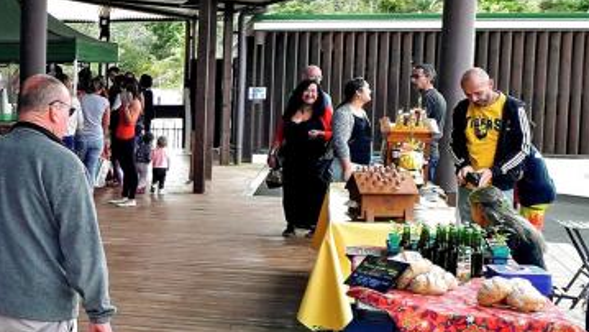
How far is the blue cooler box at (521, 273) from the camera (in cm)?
362.2
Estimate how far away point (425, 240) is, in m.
3.81
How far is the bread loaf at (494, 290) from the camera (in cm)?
312.3
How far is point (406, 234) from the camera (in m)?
3.93
